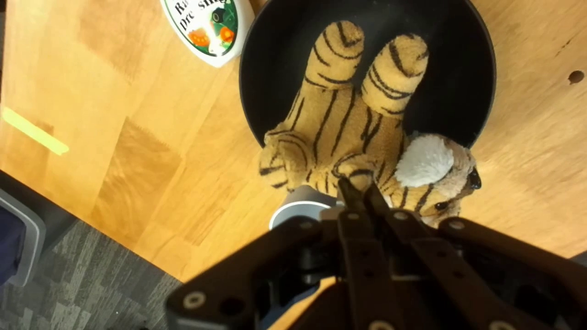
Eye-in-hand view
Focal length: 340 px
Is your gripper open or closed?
My gripper looks closed or nearly closed, with its fingertips close together.
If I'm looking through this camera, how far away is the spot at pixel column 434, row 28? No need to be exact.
24 cm
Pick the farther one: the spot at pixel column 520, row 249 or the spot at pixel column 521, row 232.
The spot at pixel column 521, row 232
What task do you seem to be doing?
I seem to be moving a striped plush toy into or out of a black pan.
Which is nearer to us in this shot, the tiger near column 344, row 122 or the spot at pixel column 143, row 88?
The tiger near column 344, row 122
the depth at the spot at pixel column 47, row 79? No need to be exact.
38 cm
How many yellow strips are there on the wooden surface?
There is one yellow strip on the wooden surface.
